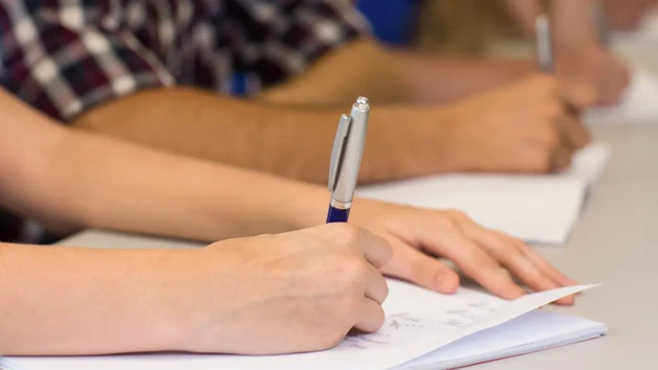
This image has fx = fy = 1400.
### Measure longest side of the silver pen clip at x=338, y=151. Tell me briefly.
4.2 cm.

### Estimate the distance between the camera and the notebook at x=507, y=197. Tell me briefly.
The notebook at x=507, y=197 sits about 105.5 cm away.

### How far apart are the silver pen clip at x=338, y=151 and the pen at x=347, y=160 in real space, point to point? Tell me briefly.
Close to 0.7 cm.

